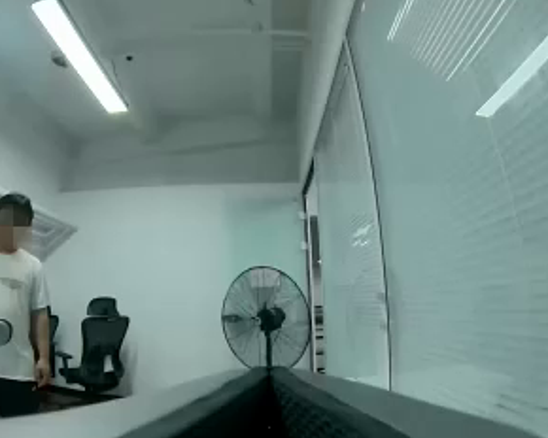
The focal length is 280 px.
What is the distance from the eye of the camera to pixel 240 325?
216.6 cm

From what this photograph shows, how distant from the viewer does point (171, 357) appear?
8.971ft

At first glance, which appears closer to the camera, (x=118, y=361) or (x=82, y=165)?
(x=118, y=361)

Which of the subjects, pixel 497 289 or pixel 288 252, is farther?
pixel 288 252

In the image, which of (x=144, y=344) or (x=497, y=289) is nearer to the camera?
(x=497, y=289)

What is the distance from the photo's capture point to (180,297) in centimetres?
291.1

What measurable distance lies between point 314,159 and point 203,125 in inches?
72.79

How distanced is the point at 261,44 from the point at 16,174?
298.6cm

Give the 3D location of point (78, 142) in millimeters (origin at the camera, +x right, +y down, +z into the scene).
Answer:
(-2729, -1080, 3478)

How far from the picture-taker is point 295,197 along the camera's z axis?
3.249 m

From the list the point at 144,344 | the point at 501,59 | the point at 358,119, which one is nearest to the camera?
the point at 501,59

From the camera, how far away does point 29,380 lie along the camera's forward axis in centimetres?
105.6

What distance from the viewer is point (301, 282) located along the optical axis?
2974 mm

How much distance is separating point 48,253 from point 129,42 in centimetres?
265.6

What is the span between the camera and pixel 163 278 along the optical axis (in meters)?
2.968

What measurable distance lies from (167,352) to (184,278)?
2.666 feet

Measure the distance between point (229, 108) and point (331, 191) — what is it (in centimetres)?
225.6

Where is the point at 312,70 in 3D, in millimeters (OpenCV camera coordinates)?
(314, -1219, 2176)

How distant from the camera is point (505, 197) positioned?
417 millimetres

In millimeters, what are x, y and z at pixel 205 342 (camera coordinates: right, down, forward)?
(-723, 1290, 2784)

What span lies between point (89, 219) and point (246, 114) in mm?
2368

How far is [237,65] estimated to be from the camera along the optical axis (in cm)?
277.3

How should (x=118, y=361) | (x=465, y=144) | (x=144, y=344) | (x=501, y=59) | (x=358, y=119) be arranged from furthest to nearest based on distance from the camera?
(x=144, y=344), (x=118, y=361), (x=358, y=119), (x=465, y=144), (x=501, y=59)
